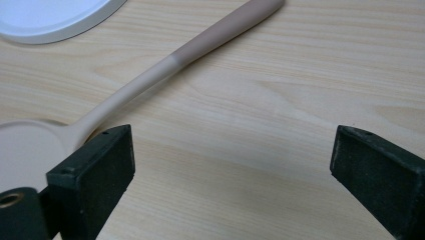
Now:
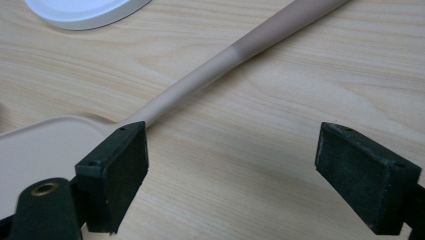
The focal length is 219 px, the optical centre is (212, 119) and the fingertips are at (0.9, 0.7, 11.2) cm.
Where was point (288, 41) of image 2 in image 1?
[219, 50]
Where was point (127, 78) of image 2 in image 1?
[82, 85]
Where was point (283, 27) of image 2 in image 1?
[213, 39]
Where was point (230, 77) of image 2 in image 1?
[173, 81]
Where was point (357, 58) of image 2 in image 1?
[272, 63]
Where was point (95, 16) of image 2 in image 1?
[53, 31]
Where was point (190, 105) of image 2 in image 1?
[138, 106]
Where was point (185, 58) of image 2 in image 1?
[135, 67]
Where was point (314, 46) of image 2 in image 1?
[240, 54]
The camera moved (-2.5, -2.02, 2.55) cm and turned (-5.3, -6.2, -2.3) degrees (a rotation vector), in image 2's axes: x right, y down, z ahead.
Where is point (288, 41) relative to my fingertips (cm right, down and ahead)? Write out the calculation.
In image 1: (219, 50)
Lens distortion: small
With the camera's turn undone = (219, 50) rotated by (5.3, 6.2, 2.3) degrees = (247, 27)
Parallax in x = 247 - 288 = -41 px
Pixels from centre = 247 - 212 = 35 px
Depth = (focal length * move right - pixels from centre * move ahead) / parallax = (219 * (-2.5) - 35 * 2.55) / (-41) = (-547.5 - 89.25) / (-41) = -636.75 / (-41) = 15.5 cm
Right of the camera = (x - centre x) * depth / focal length = (288 - 212) * 15.5 / 219 = 5.4 cm
Down from the camera = (y - centre y) * depth / focal length = (41 - 119) * 15.5 / 219 = -5.5 cm
From the fingertips = (right, down, depth) - fingertips = (5.4, -5.5, 15.5) - (0.9, 0.7, 11.2) = (4.5, -6.2, 4.3) cm
Would the fingertips close on that exact spot? no
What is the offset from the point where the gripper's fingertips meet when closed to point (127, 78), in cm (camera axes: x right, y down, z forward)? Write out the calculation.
In image 1: (82, 85)
Lens distortion: small
With the camera's turn undone = (82, 85) rotated by (5.3, 6.2, 2.3) degrees = (112, 62)
Parallax in y = 62 - 78 = -16 px
Pixels from centre = 62 - 119 = -57 px
Depth = (focal length * move down - pixels from centre * move ahead) / parallax = (219 * (-2.02) - (-57) * 2.55) / (-16) = (-442.38 - (-145.35)) / (-16) = -297.03 / (-16) = 18.6 cm
Right of the camera = (x - centre x) * depth / focal length = (127 - 212) * 18.6 / 219 = -7.2 cm
Down from the camera = (y - centre y) * depth / focal length = (78 - 119) * 18.6 / 219 = -3.5 cm
From the fingertips = (right, down, depth) - fingertips = (-7.2, -3.5, 18.6) - (0.9, 0.7, 11.2) = (-8.1, -4.2, 7.4) cm
Would the fingertips close on that exact spot? no
